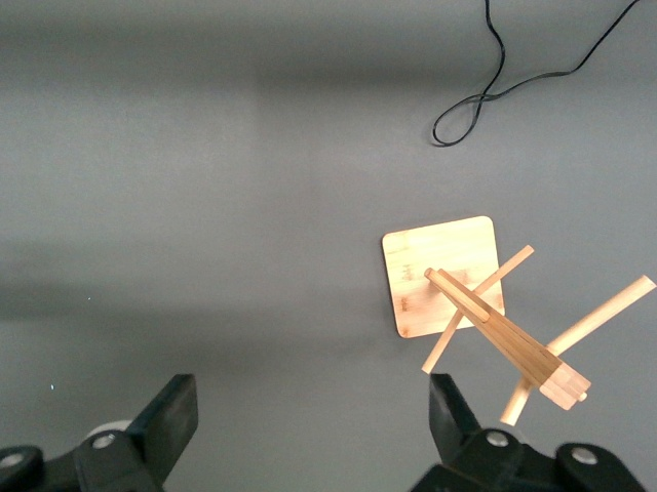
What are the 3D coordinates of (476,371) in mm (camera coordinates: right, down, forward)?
(225, 192, 613)

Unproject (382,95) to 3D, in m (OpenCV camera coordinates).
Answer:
(0.072, -0.214, 0.559)

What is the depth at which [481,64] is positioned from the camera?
55.1cm

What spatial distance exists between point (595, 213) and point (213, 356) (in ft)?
2.01

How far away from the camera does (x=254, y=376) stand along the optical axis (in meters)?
0.62

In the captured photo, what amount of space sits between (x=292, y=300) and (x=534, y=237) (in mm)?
372

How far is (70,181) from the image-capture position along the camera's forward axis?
582 mm

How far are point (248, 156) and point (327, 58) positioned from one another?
176 millimetres

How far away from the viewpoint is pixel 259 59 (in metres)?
0.56

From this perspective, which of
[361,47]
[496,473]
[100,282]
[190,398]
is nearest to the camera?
[496,473]

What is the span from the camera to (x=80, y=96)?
1.855 feet

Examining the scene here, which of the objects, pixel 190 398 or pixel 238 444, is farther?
pixel 238 444

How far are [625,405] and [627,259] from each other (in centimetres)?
23.2

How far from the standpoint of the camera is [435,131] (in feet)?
1.85

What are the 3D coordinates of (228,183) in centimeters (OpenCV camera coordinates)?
(-15.0, -9.3, 57.9)

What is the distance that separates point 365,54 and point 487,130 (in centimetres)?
20.2

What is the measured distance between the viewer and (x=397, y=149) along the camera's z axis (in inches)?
22.38

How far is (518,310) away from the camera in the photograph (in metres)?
0.60

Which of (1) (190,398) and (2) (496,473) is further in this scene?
(1) (190,398)

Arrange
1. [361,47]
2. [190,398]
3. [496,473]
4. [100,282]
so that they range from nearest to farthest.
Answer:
1. [496,473]
2. [190,398]
3. [361,47]
4. [100,282]

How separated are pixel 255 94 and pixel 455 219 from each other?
1.114 feet

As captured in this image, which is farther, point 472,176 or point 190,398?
point 472,176

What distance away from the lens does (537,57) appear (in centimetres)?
54.9
